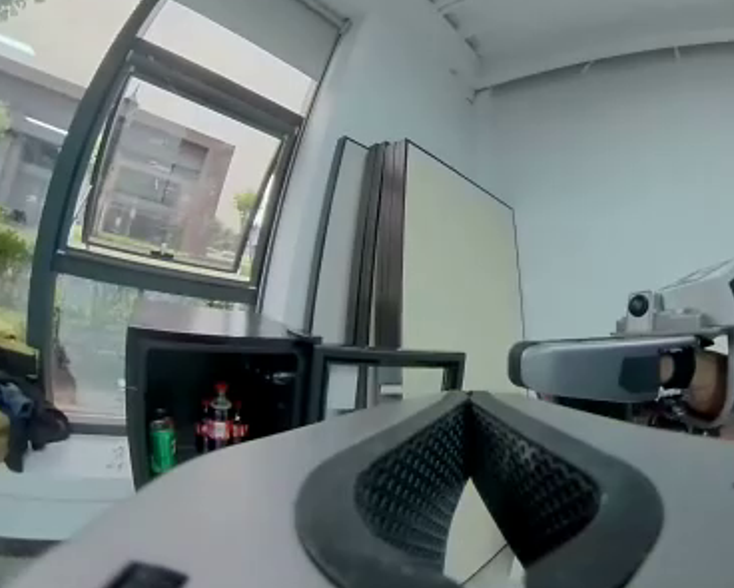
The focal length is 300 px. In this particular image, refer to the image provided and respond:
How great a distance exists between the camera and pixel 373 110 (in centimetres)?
135.5

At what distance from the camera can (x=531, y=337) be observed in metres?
1.444

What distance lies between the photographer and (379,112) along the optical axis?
4.519 ft

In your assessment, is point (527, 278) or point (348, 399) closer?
point (348, 399)

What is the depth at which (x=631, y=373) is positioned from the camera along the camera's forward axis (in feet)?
0.381

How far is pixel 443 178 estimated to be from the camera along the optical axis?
3.932ft

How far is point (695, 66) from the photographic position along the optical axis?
27.20 inches

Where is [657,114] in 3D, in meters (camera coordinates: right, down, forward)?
(1.458, -0.941, 0.906)

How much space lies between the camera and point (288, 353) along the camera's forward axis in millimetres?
708

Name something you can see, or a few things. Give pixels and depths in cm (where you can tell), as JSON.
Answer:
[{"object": "green can", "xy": [160, 441]}, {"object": "red label", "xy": [220, 421], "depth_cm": 80.0}]

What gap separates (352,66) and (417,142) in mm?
529

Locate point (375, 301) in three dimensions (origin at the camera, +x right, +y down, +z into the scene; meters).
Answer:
(0.030, 0.029, 1.093)

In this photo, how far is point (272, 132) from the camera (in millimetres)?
1435

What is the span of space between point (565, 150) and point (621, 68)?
668 millimetres

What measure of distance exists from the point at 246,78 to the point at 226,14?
31.6cm

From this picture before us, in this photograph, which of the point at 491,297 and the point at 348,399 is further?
the point at 491,297

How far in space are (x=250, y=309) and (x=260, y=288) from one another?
0.114m

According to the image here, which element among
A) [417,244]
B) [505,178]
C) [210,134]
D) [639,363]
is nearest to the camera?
[639,363]
